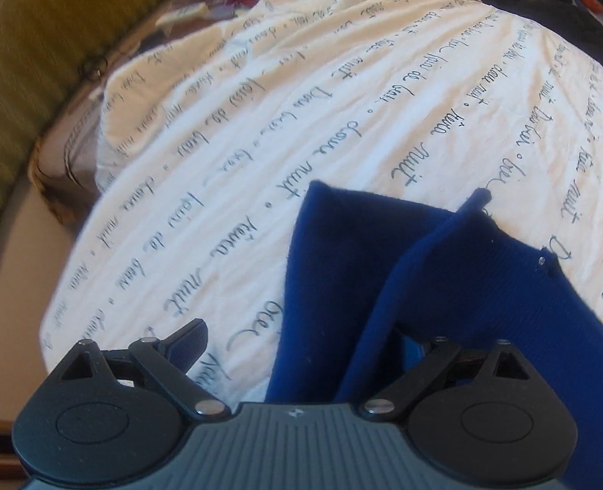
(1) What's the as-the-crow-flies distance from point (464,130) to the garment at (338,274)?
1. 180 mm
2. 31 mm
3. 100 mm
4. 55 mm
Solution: 1
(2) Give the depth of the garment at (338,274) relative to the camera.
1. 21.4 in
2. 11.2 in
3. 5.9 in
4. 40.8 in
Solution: 3
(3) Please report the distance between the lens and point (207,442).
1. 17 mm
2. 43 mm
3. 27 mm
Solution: 2
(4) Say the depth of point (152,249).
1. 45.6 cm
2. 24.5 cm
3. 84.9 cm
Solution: 2
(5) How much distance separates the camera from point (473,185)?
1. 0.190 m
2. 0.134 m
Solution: 1
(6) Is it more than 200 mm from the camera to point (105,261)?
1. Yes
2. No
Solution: 1
